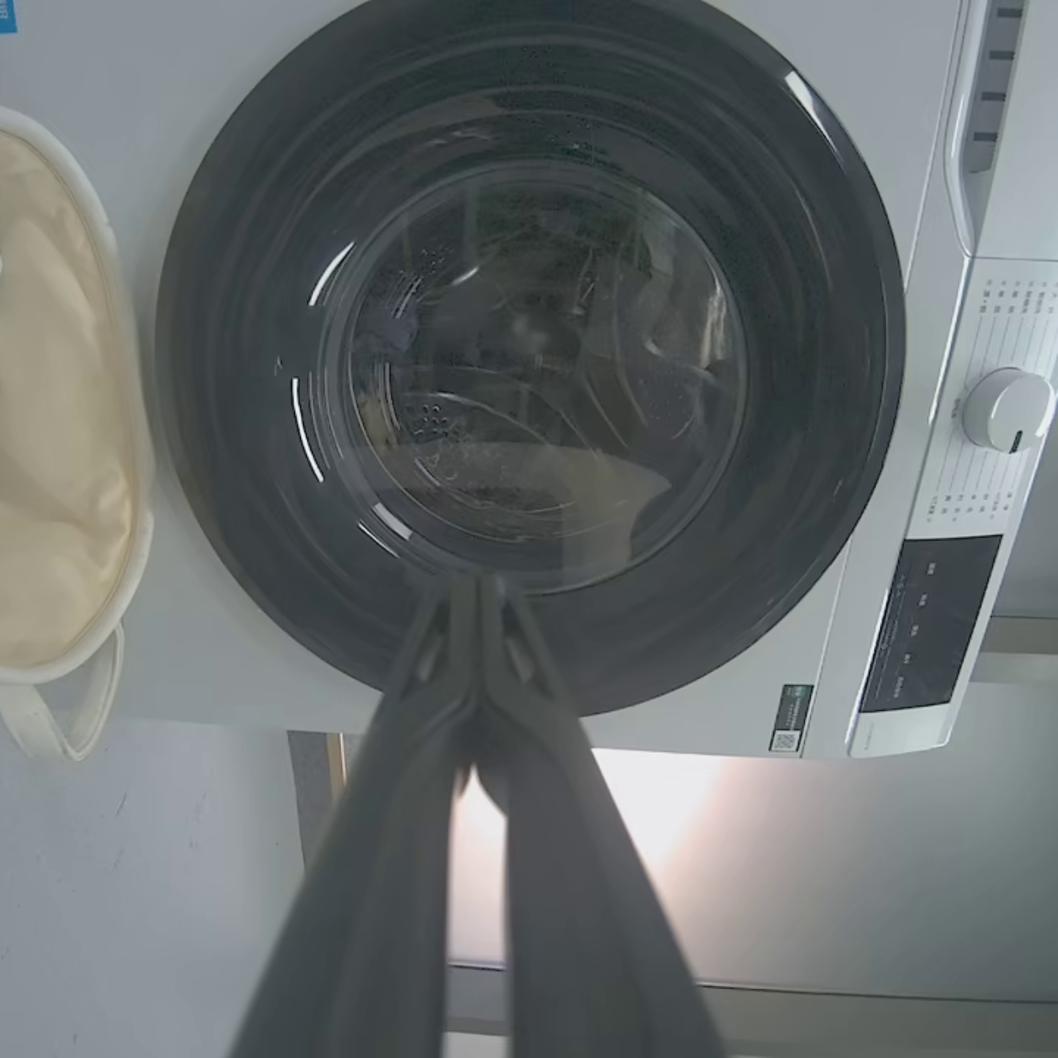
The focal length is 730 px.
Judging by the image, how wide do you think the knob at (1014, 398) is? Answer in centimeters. For the knob at (1014, 398), the width is 5.0 cm.
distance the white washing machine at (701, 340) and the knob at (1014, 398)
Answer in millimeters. The straight-line distance between the white washing machine at (701, 340) and the knob at (1014, 398) is 195 mm.
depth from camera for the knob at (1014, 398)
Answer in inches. The knob at (1014, 398) has a depth from the camera of 17.4 in.
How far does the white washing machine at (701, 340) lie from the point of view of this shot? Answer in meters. The estimated depth of the white washing machine at (701, 340) from the camera is 0.473 m.
